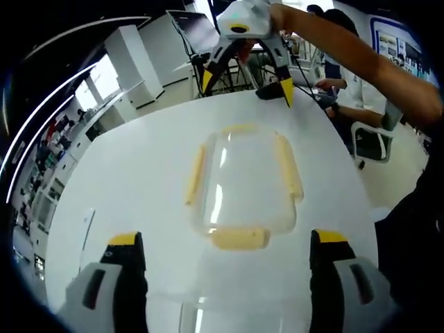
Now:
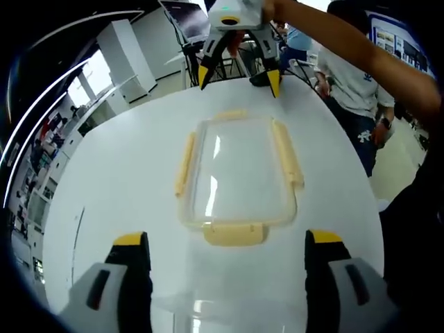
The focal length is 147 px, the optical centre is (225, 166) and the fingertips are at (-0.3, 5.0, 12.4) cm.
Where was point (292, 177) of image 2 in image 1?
[292, 189]
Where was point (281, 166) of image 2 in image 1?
[283, 179]
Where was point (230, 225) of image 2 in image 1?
[235, 231]
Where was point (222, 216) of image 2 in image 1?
[229, 222]
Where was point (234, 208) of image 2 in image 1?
[240, 216]
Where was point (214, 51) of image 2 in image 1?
[221, 58]
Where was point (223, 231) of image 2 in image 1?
[228, 236]
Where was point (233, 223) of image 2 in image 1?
[238, 229]
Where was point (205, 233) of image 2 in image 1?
[213, 238]
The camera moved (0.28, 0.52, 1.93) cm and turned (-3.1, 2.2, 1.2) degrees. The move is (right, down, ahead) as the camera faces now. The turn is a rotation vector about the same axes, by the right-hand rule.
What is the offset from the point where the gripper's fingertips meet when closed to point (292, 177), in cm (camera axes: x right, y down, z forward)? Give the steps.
In image 1: (292, 189)
Lens distortion: small
Without the rotation = (292, 189) rotated by (3.1, -2.2, -1.2) degrees = (285, 179)
Disparity in x = 285 - 292 = -7 px, too small to triangulate
Depth ≈ 15.9 cm
Right of the camera ≈ 7.9 cm
Down from the camera ≈ 1.4 cm
Offset = (right, down, depth) - fingertips = (7.9, 1.4, 15.9) - (-0.3, 5.0, 12.4) = (8.2, -3.6, 3.5) cm
Is that point where the fingertips would close? no
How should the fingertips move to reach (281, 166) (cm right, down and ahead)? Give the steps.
In image 1: (283, 179)
Lens distortion: small
Without the rotation = (283, 179) rotated by (3.1, -2.2, -1.2) degrees = (277, 170)
Disparity in x = 277 - 281 = -4 px, too small to triangulate
Depth ≈ 17.8 cm
Right of the camera ≈ 7.1 cm
Down from the camera ≈ 0.1 cm
Offset = (right, down, depth) - fingertips = (7.1, 0.1, 17.8) - (-0.3, 5.0, 12.4) = (7.4, -4.9, 5.4) cm
Is that point where the fingertips would close? no
